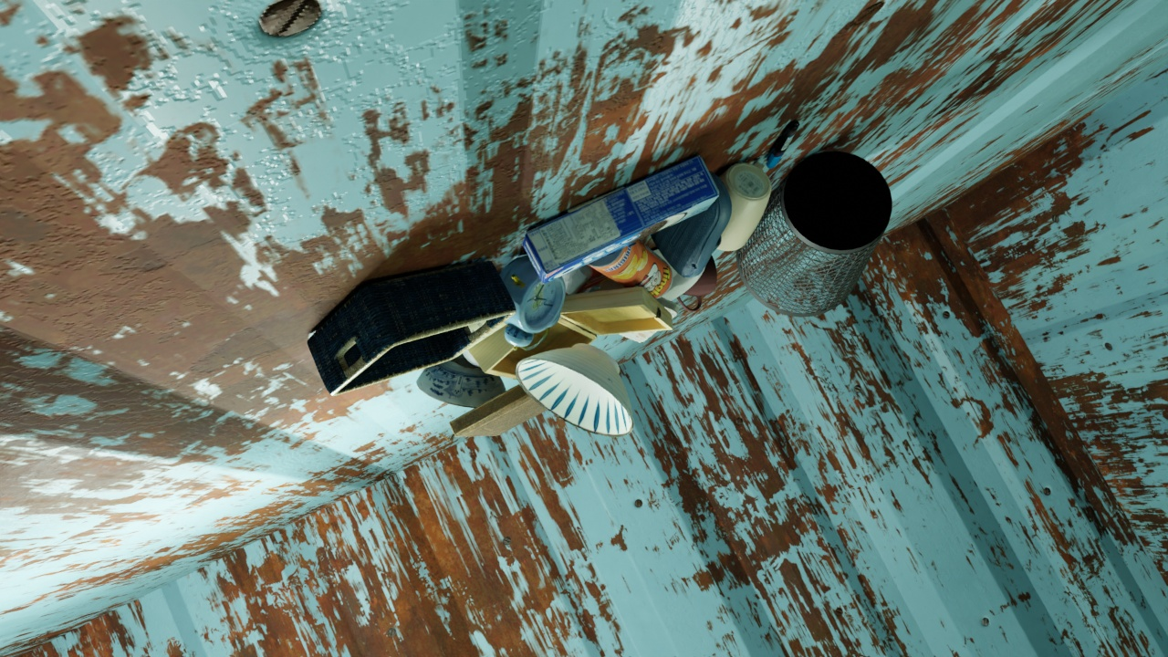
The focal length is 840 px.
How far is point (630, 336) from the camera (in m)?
1.398
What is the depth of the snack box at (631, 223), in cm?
96.1
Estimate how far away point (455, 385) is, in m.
1.345
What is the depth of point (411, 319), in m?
0.896
